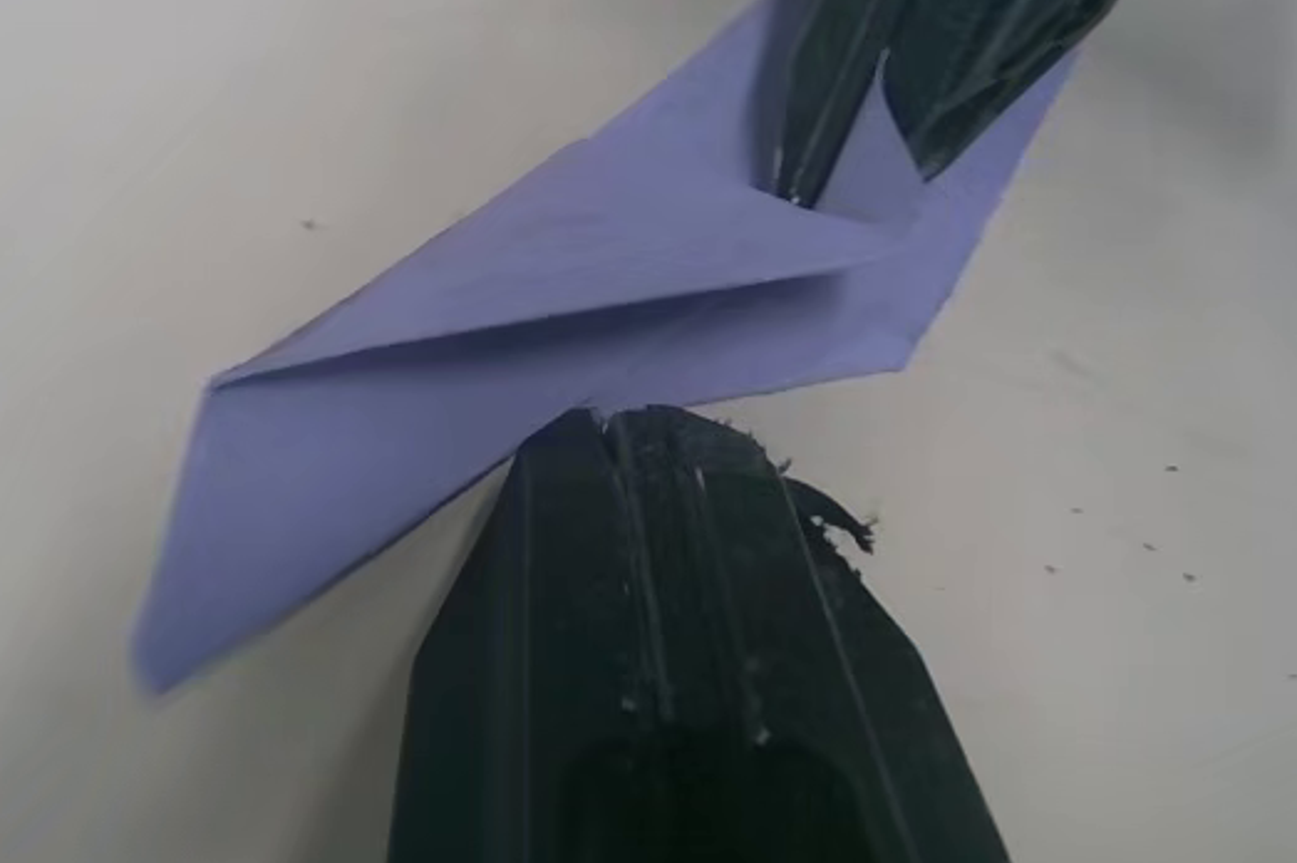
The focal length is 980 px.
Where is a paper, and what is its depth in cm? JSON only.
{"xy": [345, 455], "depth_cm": 9.5}
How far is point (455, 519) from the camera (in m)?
0.091
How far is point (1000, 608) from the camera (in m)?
0.097
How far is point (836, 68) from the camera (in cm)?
10.5
